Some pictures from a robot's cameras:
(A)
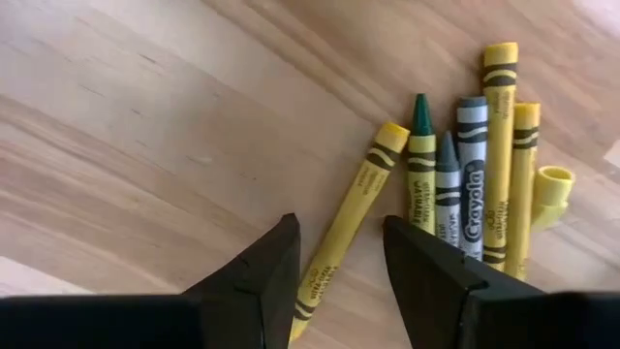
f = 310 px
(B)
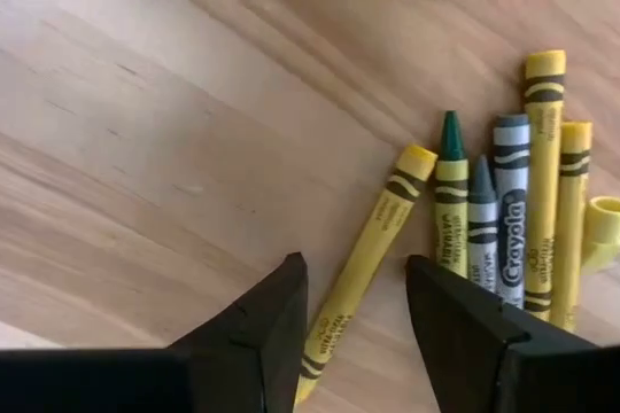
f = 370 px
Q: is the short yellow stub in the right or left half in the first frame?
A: Right
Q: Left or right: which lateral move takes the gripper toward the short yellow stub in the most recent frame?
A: Right
